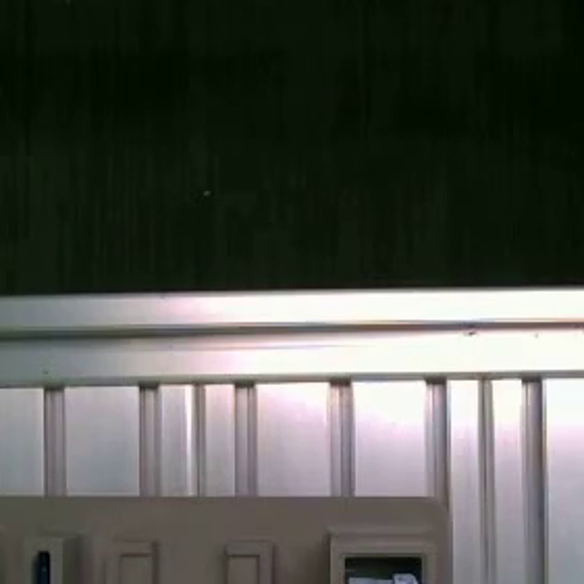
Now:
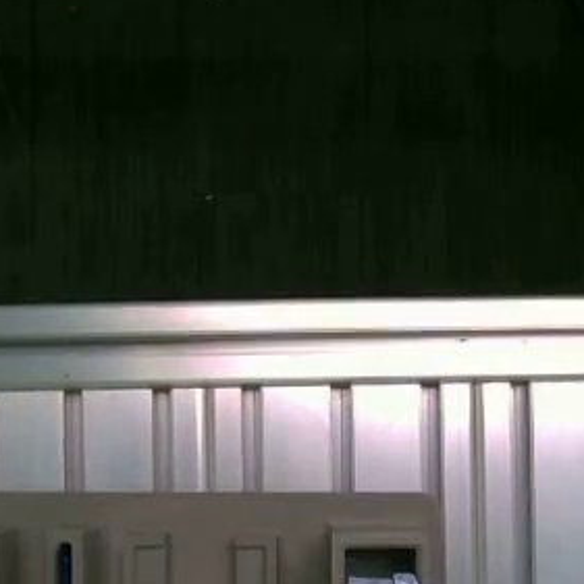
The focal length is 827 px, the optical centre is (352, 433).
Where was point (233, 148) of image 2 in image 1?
[231, 144]
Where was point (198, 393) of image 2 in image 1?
[188, 391]
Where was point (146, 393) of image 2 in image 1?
[133, 391]
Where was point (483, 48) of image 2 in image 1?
[485, 42]
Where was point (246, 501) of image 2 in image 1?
[239, 506]
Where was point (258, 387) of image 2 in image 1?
[252, 384]
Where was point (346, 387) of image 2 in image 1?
[346, 384]
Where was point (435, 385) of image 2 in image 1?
[441, 382]
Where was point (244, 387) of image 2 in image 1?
[237, 384]
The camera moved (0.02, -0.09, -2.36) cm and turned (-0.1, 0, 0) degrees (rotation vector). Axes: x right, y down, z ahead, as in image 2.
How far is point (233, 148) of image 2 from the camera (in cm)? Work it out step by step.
Match in image 1: (231, 144)
Lens distortion: small
With the camera's turn undone = (231, 144) rotated by (0.1, 0, 0) degrees = (231, 142)
Disparity in y = 142 − 148 = -6 px, too small to triangulate
Depth ≈ 119.0 cm
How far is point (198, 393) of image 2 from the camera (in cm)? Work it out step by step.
Match in image 1: (188, 391)
Lens distortion: small
With the camera's turn undone = (188, 391) rotated by (0.1, 0, 0) degrees = (188, 390)
Disparity in x = 188 − 198 = -10 px
Pixels from centre = 188 − 352 = -164 px
Depth = (focal length × move right − pixels from centre × move ahead) / disparity = (827 × 0.02 − (-164) × (-2.36)) / (-10) = (16.54 − 387.04) / (-10) = -370.5 / (-10) = 37.0 cm
